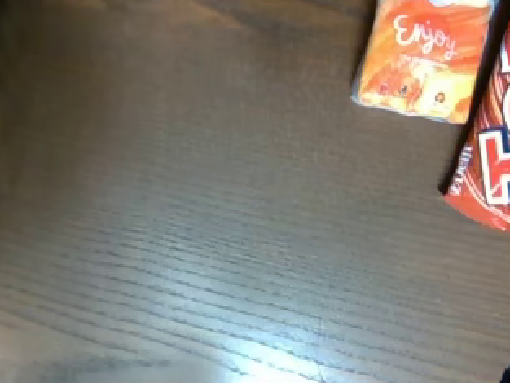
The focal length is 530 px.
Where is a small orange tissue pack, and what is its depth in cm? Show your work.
Position in the image: (424, 25)
Endpoints: (374, 16), (486, 38)
Size in pixels = √((486 - 374)² + (38 - 16)²) = 114 px
Physical size ≈ 5.1 cm
Depth = focal length · physical size / size in pixels = 530 · 5.1 / 114 = 23.7 cm
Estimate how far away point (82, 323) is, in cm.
29.6
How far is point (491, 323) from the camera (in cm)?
27.6
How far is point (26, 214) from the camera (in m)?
0.29
